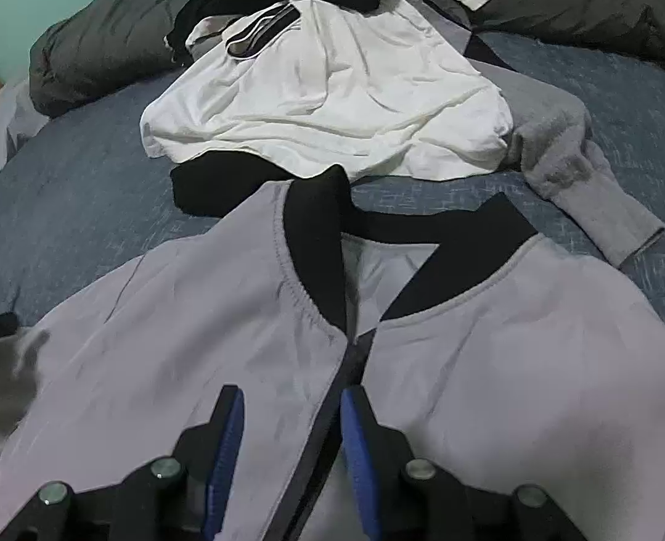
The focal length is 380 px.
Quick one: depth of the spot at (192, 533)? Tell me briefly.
Its depth is about 5.9 centimetres.

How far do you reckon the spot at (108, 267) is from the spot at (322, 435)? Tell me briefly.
26.5 centimetres or so.

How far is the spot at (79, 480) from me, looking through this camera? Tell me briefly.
That's 16.5 centimetres.

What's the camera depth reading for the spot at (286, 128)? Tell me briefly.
Estimated at 34.6 centimetres.

